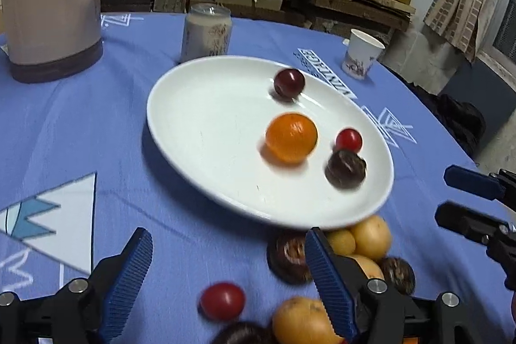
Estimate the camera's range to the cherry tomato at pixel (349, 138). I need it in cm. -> approx. 26.6 centimetres
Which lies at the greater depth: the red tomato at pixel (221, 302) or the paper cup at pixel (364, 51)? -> the paper cup
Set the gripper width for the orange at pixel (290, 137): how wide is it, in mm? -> approx. 44 millimetres
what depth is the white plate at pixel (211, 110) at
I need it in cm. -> approx. 29.3 centimetres
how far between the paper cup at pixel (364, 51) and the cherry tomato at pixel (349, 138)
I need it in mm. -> approx. 277 millimetres
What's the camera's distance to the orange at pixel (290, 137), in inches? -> approx. 9.1 inches
